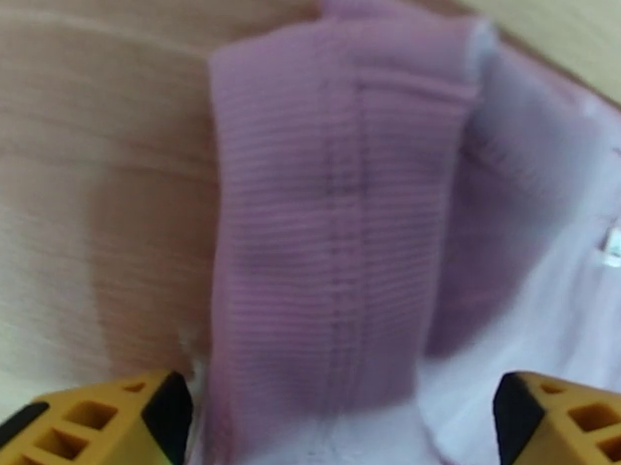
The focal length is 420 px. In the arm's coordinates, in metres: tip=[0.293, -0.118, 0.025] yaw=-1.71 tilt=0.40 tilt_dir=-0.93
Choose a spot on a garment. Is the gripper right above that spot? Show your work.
Garment: at (341, 209)
Where the gripper would land: (348, 396)
Offset right in the image ≈ -0.005 m
Offset up in the image ≈ 0.048 m
Image right, in the arm's axes = (cos(yaw), sin(yaw)) = (cos(-1.71), sin(-1.71)) = (-0.139, -0.990)
Image up, in the arm's axes = (-sin(yaw), cos(yaw)) = (0.990, -0.139)
Move = offset right × image right + offset up × image up = -0.005 × (-0.139, -0.990) + 0.048 × (0.990, -0.139) = (0.048, -0.002) m
New position = tip + move = (0.293, -0.118) + (0.048, -0.002) = (0.341, -0.120) m
Length of the move = √(0.048² + (-0.002)²) = 0.048 m
Lined up (within 0.02 m)? 0.048 ≥ 0.02, so no
